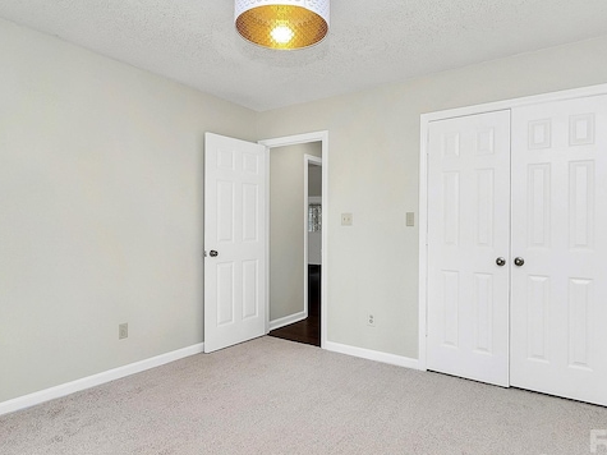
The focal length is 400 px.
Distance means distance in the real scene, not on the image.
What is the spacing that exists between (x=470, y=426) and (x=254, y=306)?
8.09 feet

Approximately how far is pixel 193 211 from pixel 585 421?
337cm

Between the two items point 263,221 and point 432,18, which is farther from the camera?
point 263,221

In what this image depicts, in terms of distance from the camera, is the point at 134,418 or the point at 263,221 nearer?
the point at 134,418

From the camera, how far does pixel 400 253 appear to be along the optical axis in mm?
3486

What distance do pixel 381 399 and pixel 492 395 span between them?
800 millimetres

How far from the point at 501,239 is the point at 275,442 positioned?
83.2 inches

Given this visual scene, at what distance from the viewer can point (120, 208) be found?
322 cm

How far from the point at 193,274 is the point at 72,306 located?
1100 mm

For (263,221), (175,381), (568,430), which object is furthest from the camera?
(263,221)

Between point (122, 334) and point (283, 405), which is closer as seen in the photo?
point (283, 405)

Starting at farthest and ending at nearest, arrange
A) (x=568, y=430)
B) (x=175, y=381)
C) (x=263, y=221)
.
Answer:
(x=263, y=221) > (x=175, y=381) > (x=568, y=430)

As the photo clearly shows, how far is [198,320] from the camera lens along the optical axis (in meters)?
3.85

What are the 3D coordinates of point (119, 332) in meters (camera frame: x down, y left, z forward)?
(0.83, 1.45, 3.21)

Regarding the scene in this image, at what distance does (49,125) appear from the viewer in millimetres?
2795

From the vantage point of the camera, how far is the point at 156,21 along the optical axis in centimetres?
256

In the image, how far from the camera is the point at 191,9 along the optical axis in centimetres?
240

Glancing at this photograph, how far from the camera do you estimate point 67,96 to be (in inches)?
114

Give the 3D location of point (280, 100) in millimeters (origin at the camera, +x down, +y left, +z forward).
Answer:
(-1284, 229, 4108)

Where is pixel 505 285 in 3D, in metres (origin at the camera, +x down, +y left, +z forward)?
(0.43, -1.51, 2.97)

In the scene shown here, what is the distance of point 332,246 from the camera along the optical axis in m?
3.90

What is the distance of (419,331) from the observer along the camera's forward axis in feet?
11.1

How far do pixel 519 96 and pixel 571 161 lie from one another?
0.61 meters
